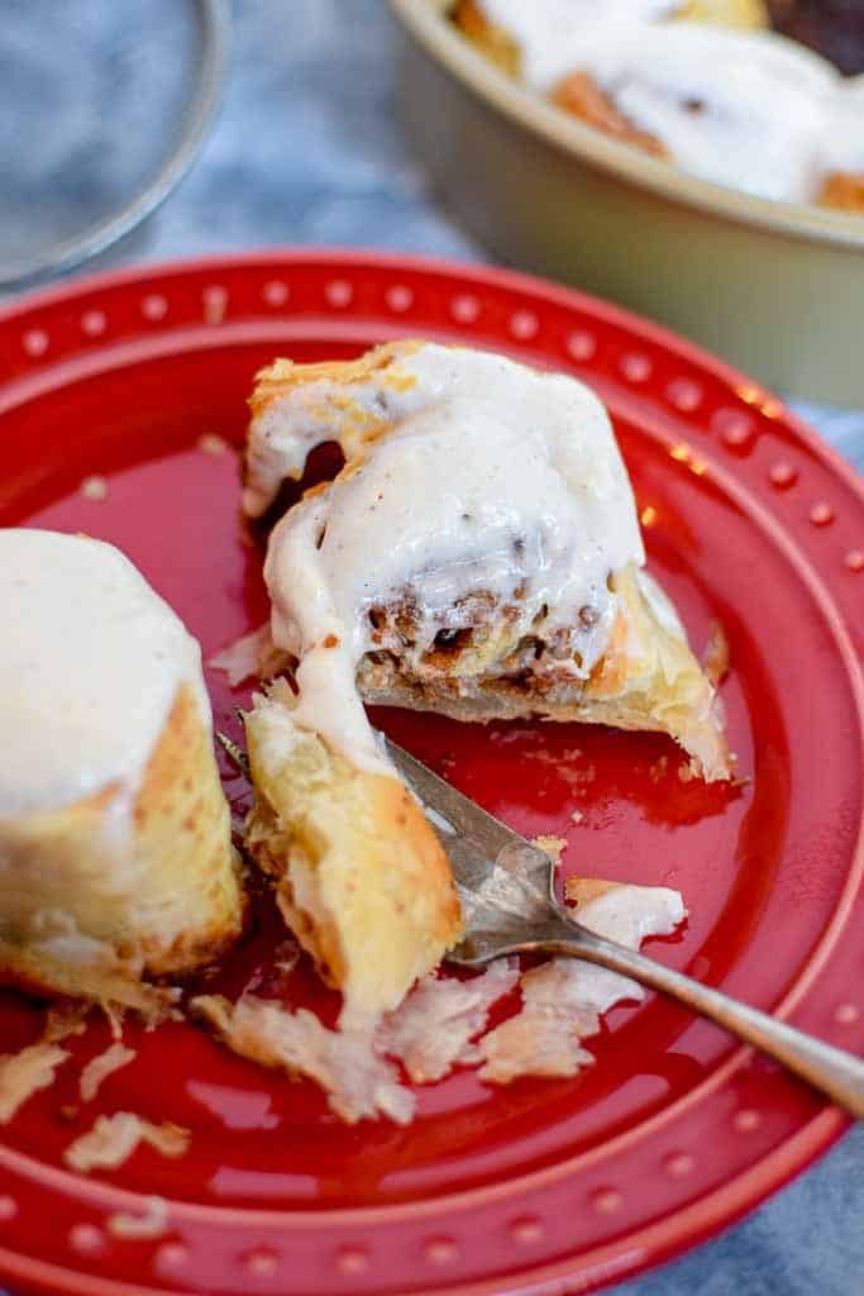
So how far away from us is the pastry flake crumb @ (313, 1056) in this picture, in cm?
around 41.0 centimetres
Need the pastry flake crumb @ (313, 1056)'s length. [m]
around 0.046 metres
